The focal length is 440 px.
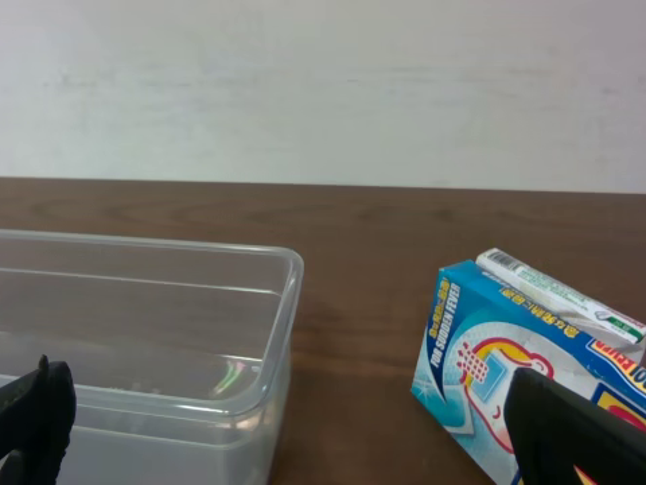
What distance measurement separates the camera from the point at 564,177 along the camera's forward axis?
591 millimetres

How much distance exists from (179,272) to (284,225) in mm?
223

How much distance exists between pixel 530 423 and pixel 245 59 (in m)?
0.537

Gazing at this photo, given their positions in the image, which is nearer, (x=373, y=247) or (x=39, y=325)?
(x=39, y=325)

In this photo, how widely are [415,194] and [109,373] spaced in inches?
16.74

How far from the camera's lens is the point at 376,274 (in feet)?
1.415

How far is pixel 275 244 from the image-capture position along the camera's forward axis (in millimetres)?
476

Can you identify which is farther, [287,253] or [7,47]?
[7,47]

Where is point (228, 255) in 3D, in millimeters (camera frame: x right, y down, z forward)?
(-64, 9, 289)

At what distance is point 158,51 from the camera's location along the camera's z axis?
541 mm

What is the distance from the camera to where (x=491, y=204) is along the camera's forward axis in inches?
22.29

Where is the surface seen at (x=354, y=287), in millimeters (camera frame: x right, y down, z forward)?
(29, 42, 413)

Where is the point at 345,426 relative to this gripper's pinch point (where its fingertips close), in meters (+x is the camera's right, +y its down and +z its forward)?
(0.022, 0.084, 0.189)

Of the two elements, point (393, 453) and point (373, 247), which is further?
point (373, 247)

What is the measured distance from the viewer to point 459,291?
250mm

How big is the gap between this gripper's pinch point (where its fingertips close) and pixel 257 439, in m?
0.124

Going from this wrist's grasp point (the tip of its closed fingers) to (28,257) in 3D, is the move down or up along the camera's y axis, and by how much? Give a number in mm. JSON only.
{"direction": "up", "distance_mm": 23}

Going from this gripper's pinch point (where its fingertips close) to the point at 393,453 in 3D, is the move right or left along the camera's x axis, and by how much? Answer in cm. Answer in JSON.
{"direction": "right", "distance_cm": 5.0}

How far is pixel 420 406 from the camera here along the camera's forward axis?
29.9 cm

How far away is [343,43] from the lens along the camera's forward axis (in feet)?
1.714

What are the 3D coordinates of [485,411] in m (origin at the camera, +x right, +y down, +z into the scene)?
(0.090, 0.094, 0.249)

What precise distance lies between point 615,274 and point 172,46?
554mm

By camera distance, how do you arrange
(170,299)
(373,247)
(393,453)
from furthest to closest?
(373,247) > (170,299) > (393,453)

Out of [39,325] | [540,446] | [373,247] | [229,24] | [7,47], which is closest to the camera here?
[540,446]

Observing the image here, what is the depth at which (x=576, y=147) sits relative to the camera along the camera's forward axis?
0.571 metres

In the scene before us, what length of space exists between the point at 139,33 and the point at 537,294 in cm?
53.2

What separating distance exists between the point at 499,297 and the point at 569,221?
1.171 ft
